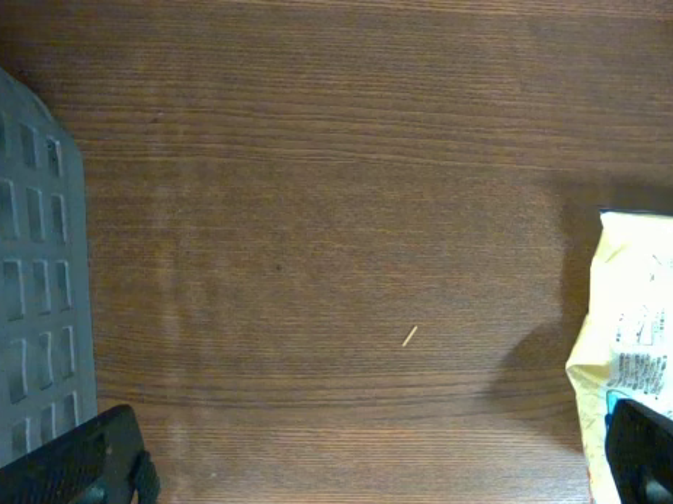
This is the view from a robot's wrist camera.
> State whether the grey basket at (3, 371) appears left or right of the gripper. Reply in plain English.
To reach the grey basket at (3, 371), the hand has to go left.
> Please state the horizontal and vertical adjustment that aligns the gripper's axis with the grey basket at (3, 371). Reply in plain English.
The sideways and vertical offset from the gripper's axis to the grey basket at (3, 371) is 16.2cm left and 5.9cm down.
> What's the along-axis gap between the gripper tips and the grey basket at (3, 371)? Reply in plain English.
Counting only the direction the gripper points, the grey basket at (3, 371) is ahead of the jaw tips by 9.0cm.
